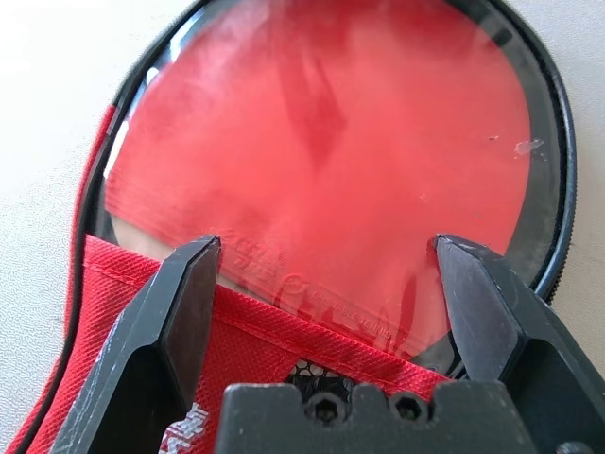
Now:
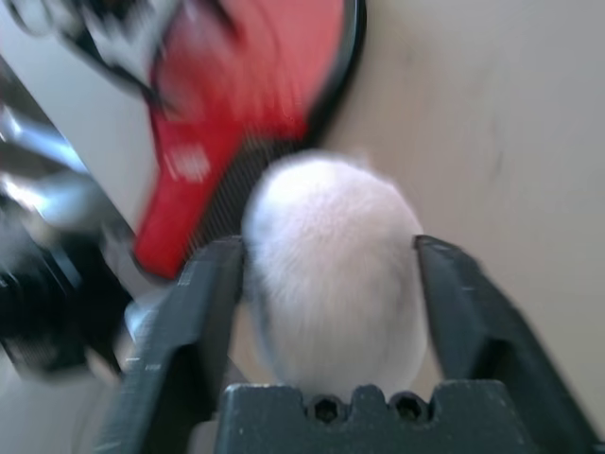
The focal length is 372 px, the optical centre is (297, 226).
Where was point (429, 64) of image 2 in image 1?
out of view
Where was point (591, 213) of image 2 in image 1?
out of view
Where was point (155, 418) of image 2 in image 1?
on the gripper
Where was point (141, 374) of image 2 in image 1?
on the gripper
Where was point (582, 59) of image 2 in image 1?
out of view
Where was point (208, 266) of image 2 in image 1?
on the gripper
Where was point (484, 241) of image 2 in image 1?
out of view
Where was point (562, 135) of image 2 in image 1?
out of view
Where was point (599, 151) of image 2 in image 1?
out of view
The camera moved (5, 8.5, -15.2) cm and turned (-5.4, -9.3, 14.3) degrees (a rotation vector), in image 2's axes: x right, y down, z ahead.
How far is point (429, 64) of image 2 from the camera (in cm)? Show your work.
Match in image 1: out of view, so can't triangulate
Estimated depth ≈ 26.6 cm
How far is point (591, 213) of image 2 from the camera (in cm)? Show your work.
Match in image 1: out of view, so can't triangulate
Estimated depth ≈ 21.5 cm
